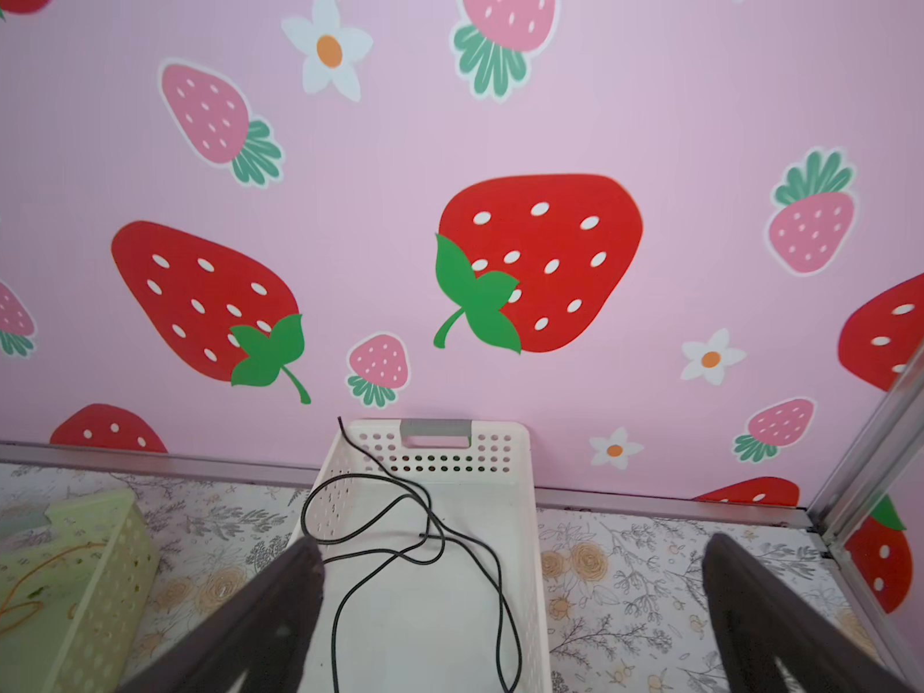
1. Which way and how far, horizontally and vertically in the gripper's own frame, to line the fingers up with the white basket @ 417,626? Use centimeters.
8.3 centimeters left, 28.6 centimeters down
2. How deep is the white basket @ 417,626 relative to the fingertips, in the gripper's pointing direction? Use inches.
5.5 inches
